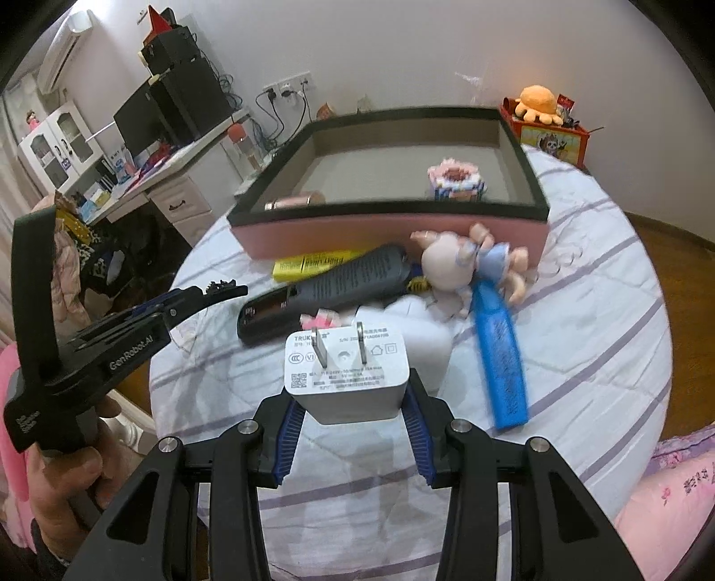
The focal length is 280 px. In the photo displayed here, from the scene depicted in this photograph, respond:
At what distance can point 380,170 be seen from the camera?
1.024ft

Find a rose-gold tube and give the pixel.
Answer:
[295, 201]

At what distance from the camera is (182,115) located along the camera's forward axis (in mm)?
760

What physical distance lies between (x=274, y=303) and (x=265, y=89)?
1.284 m

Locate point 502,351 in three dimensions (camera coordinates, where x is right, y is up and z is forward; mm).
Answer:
(93, -27, 151)

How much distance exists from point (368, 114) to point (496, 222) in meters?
0.275

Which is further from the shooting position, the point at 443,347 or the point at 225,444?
the point at 443,347

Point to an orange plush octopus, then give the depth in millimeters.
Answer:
(539, 105), 594 millimeters

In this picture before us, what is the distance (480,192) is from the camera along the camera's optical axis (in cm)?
22.6

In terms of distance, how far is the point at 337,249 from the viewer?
0.235m

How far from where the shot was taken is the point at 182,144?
0.877 metres

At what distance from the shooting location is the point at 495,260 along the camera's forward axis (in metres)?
0.164

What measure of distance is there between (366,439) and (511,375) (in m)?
0.095

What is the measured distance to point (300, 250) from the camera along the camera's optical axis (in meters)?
0.249

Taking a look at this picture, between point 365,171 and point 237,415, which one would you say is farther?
point 365,171

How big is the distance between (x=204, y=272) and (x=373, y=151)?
0.913 ft

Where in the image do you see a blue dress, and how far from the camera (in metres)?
[474,264], 0.171 metres

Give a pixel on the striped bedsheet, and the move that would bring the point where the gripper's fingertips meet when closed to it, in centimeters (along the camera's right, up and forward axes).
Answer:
(581,322), offset (16.7, 2.5, 2.1)

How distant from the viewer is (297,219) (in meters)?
0.220

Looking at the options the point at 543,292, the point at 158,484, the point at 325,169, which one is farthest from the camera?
the point at 325,169

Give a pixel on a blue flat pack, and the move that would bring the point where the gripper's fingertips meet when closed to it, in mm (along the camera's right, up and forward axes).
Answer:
(501, 358), offset (89, 5, 19)

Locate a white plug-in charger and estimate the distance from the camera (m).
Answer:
(346, 373), 0.085 m

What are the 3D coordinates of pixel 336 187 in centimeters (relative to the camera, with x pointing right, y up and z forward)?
(-1.9, 14.5, 31.4)
